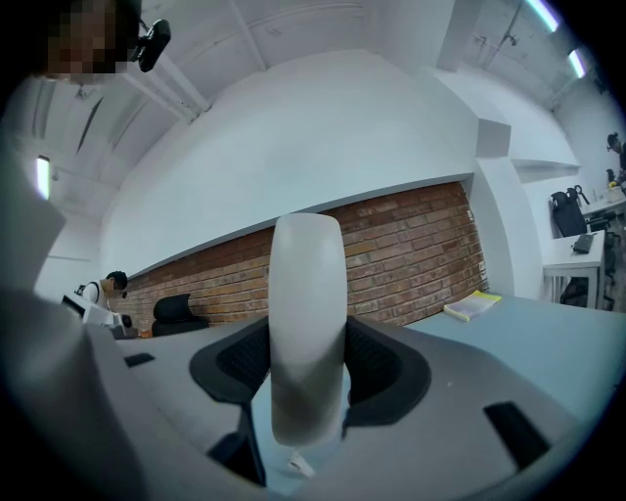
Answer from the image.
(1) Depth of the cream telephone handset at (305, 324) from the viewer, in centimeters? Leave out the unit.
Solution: 7.8
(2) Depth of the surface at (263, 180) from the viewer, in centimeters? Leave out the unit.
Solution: 69.2
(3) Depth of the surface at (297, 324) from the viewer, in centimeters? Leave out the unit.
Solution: 7.8
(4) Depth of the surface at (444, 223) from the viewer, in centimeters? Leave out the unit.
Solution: 63.3
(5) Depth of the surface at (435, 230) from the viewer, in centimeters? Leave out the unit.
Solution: 64.2
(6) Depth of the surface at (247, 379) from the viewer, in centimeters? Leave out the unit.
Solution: 5.7
